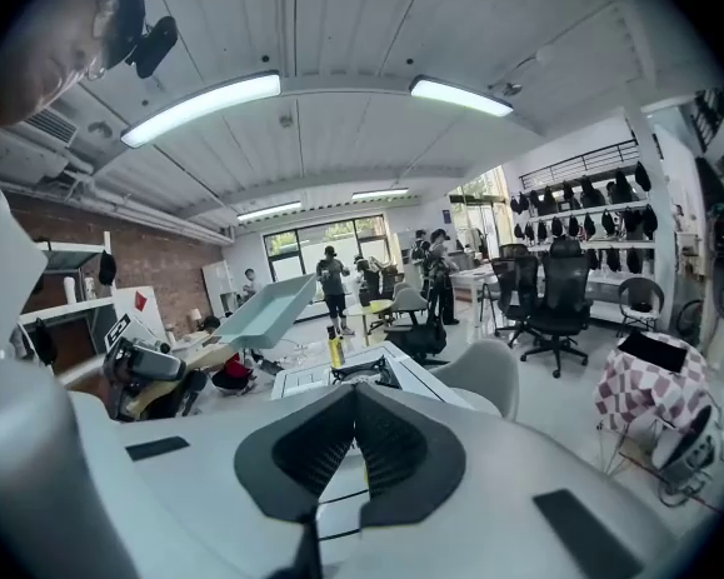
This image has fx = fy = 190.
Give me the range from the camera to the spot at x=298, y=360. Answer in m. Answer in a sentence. The camera sees the spot at x=298, y=360 at a depth of 2.72 m.
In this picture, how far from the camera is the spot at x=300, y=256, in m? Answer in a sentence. Measured from the camera, the spot at x=300, y=256 is 4.51 m away.
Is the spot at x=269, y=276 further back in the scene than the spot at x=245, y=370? Yep.
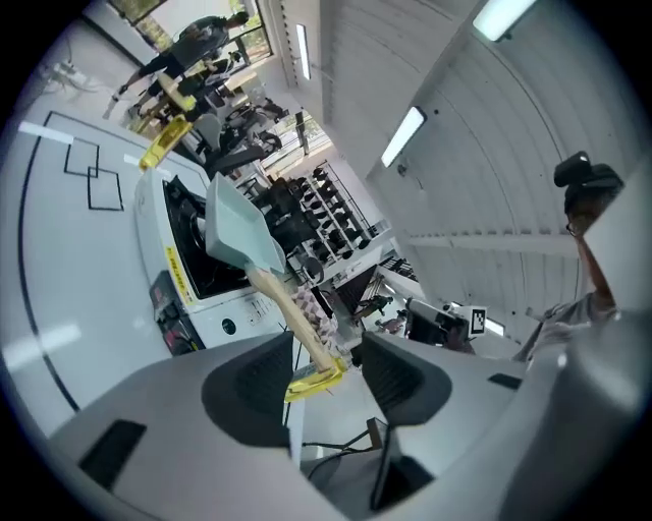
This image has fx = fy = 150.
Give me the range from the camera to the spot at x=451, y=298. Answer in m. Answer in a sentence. The camera sees the spot at x=451, y=298 at a depth of 3.11 m.
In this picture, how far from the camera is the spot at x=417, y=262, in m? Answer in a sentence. Measured from the camera, the spot at x=417, y=262 is 3.78 m away.
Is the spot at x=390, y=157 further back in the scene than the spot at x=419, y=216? Nope.
